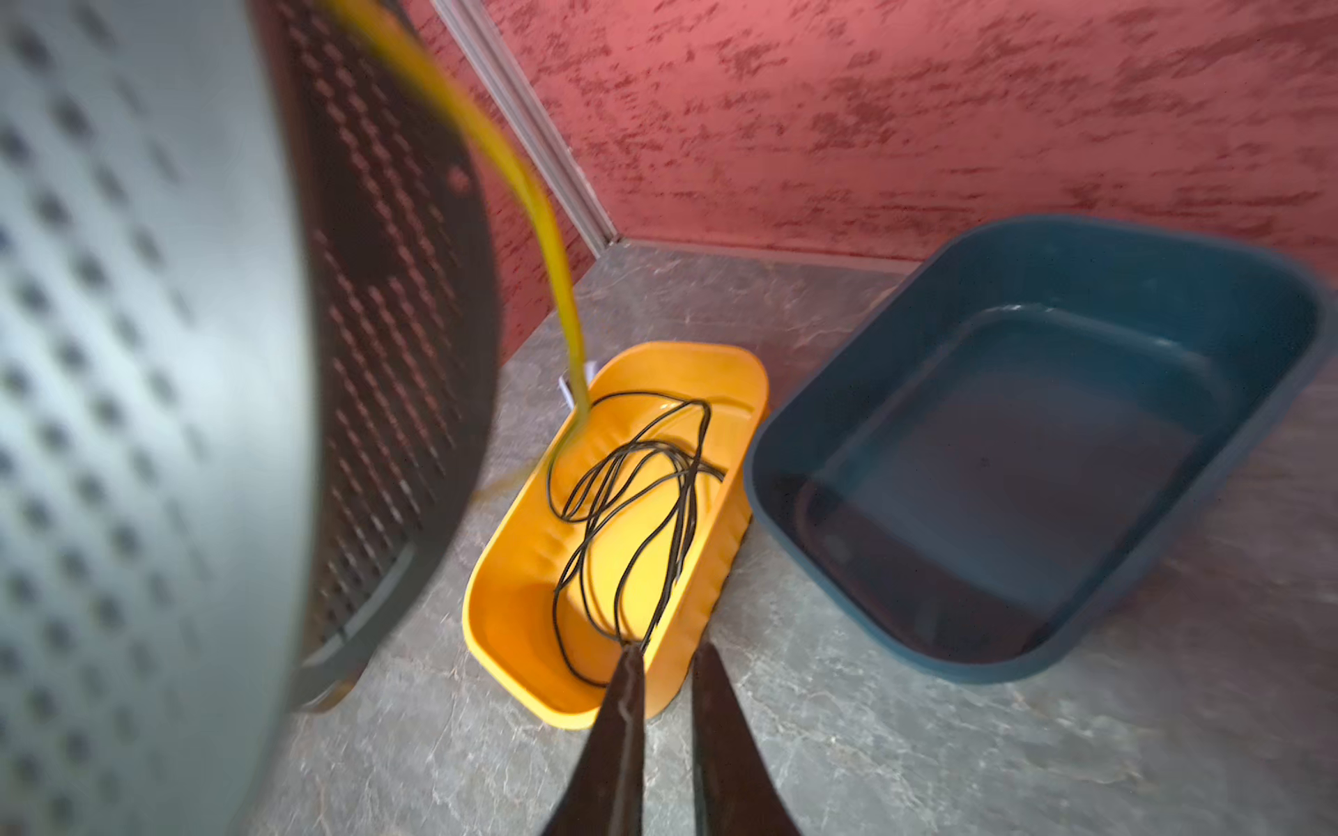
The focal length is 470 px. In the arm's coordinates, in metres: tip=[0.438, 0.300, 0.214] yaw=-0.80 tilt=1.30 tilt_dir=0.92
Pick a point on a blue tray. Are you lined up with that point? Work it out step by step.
Blue tray: pixel (992, 460)
Going straight down, the gripper lands at: (856, 810)
Error right in the picture ≈ 0.122 m
Error up in the picture ≈ 0.141 m
Picture right, in the arm's axes = (cos(yaw), sin(yaw)) = (cos(-0.80), sin(-0.80)) = (0.697, -0.717)
Picture up, in the arm's axes = (-sin(yaw), cos(yaw)) = (0.717, 0.697)
Move = error right · picture right + error up · picture up = 0.122 · (0.697, -0.717) + 0.141 · (0.717, 0.697) = (0.186, 0.011) m
Goal = tip + move = (0.438, 0.300) + (0.186, 0.011) = (0.624, 0.311) m
Length of the move = √(0.186² + 0.011²) = 0.186 m
Lined up (within 0.02 m)? 0.186 ≥ 0.02, so no
